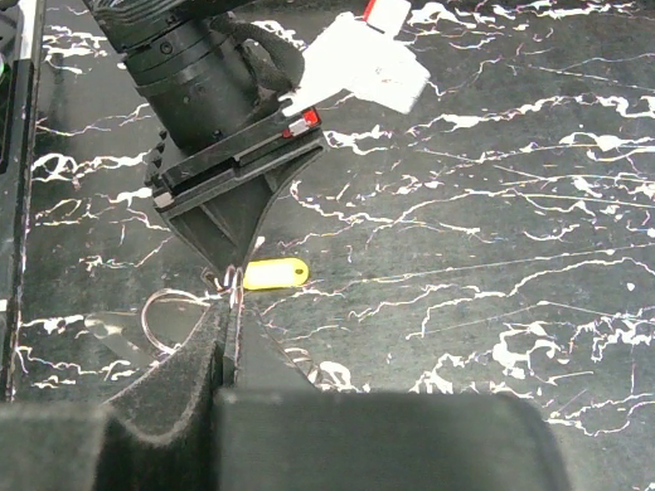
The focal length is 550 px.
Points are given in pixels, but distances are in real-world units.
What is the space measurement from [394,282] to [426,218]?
0.06m

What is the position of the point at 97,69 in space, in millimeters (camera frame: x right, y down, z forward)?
(-202, -155, 459)

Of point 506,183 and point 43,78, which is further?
point 43,78

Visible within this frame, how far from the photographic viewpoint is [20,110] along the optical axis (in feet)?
1.41

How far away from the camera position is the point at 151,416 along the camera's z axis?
0.228 ft

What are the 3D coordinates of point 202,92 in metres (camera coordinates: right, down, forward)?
(-0.062, -0.076, 0.265)

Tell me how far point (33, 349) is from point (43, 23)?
323 millimetres

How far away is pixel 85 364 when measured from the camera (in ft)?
1.11

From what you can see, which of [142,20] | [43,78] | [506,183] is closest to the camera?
[142,20]

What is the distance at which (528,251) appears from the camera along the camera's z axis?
398 mm

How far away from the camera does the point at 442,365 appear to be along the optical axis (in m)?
0.36

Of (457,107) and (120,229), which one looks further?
(457,107)

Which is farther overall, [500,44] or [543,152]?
[500,44]

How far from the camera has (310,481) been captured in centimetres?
3.1

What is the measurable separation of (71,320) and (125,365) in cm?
5.2

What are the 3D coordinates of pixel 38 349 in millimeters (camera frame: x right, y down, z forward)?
(-192, 69, 340)

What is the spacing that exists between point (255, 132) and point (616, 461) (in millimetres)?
280

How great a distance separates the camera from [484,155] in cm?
43.6

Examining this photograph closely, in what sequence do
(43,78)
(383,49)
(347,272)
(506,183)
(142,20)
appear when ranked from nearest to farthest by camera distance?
1. (142,20)
2. (383,49)
3. (347,272)
4. (506,183)
5. (43,78)

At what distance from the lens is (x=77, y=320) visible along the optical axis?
1.154 ft

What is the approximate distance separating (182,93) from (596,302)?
0.975 ft

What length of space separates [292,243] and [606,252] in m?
0.22

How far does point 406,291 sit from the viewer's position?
0.38 m
